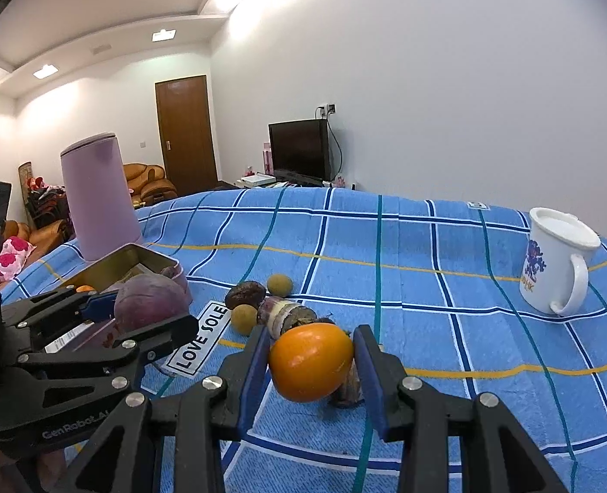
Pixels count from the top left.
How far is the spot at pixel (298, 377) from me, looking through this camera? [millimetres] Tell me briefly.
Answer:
Estimated at 99 millimeters.
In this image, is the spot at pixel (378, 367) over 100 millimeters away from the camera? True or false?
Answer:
false
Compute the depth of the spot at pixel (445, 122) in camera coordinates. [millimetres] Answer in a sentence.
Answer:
It's about 1077 millimeters away.
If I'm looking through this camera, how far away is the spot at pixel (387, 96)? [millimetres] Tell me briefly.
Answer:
Roughly 1301 millimeters from the viewpoint.
